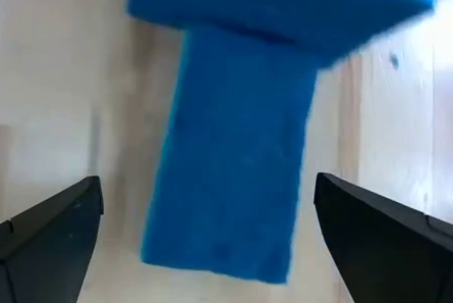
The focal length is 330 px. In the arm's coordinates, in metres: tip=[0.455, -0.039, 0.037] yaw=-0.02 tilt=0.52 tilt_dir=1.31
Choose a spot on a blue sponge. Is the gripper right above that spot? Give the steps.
Blue sponge: at (222, 212)
Spot straight below the gripper: (198, 192)
Error right in the picture: about 0.010 m
Error up in the picture: about -0.009 m
Picture right, in the arm's axes = (cos(yaw), sin(yaw)) = (cos(-0.02), sin(-0.02)) = (1.000, -0.020)
Picture up, in the arm's axes = (-sin(yaw), cos(yaw)) = (0.020, 1.000)
Move = error right * picture right + error up * picture up = 0.010 * (1.000, -0.020) + (-0.009) * (0.020, 1.000) = (0.010, -0.009) m
Goal = tip + move = (0.455, -0.039) + (0.010, -0.009) = (0.465, -0.048) m
Length of the move = sqrt(0.010^2 + (-0.009)^2) = 0.013 m
Lined up (within 0.02 m)? 0.013 < 0.02, so yes
